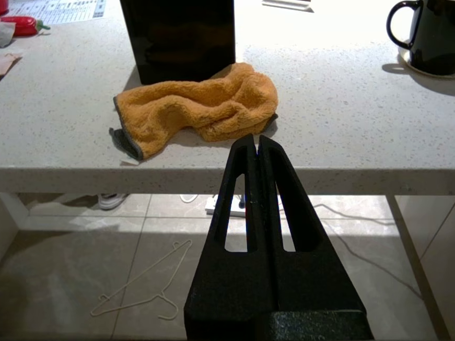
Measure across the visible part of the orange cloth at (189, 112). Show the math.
Real size ≈ 18.4 cm
Opposite edges: (111, 131), (276, 91)
Apparent size = √((276 − 111)² + (131 − 91)²) = 170 px
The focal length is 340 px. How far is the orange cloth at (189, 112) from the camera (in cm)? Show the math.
Depth = focal length × real size ÷ apparent size = 340 × 18.4 ÷ 170 = 36.8 cm
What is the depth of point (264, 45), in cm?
53.7
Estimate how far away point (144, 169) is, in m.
0.330
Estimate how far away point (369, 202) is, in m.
1.320
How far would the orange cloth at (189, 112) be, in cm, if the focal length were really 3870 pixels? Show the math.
Depth = focal length × real size ÷ apparent size = 3870 × 18.4 ÷ 170 = 418.9 cm
